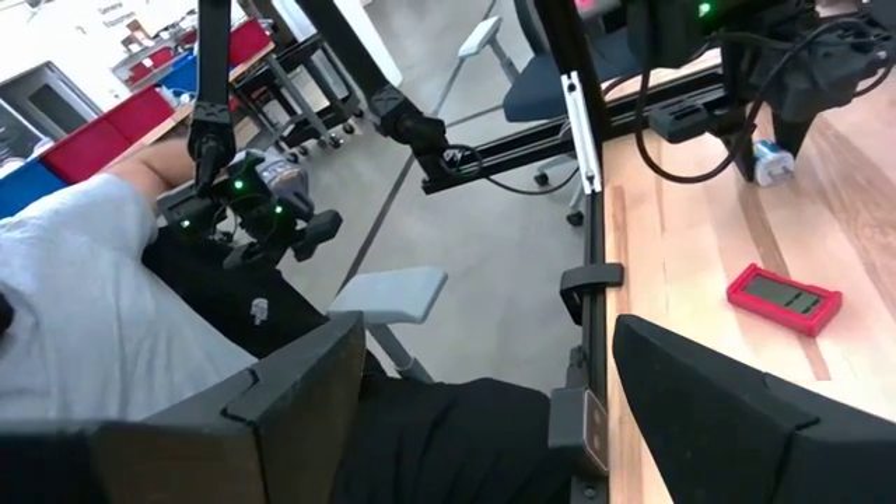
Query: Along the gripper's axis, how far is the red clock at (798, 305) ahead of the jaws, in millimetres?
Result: 194 millimetres.
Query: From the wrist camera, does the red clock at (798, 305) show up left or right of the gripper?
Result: Right.
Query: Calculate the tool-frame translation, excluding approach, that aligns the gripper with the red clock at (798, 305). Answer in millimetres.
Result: 240 millimetres right, 93 millimetres down.
